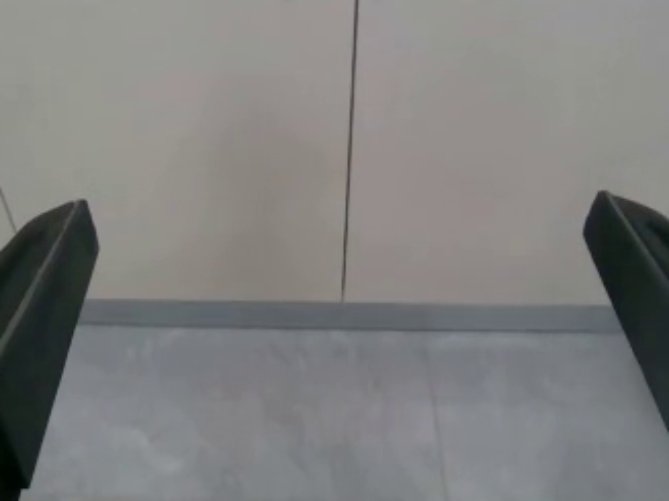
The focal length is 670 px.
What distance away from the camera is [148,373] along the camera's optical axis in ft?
3.115

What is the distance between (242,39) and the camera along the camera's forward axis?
654 mm

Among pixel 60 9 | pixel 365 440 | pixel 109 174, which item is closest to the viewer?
pixel 60 9

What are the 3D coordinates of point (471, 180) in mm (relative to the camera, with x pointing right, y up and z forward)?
(157, 81, 785)

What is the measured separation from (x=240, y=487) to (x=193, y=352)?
22.5 cm

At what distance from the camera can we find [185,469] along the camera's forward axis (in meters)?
0.848

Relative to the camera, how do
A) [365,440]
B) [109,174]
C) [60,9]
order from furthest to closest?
[365,440] → [109,174] → [60,9]

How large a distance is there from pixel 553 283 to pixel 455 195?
216 millimetres

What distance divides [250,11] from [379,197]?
267 millimetres

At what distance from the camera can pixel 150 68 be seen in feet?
2.194

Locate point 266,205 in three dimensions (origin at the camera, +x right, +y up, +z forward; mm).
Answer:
(-82, 55, 798)

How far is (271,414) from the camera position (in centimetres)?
91.5

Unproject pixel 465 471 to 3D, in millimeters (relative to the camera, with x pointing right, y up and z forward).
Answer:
(167, -284, 869)

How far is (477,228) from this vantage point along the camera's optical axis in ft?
2.741

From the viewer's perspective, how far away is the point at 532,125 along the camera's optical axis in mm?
737

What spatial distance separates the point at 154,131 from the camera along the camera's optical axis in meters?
0.719

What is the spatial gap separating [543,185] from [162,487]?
595 millimetres

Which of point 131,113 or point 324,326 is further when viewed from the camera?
point 324,326

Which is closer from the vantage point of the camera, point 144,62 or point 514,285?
point 144,62

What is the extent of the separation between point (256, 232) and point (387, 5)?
0.318 m

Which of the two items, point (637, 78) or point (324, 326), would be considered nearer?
point (637, 78)

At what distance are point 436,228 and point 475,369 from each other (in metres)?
0.262

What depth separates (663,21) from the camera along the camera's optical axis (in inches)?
26.09
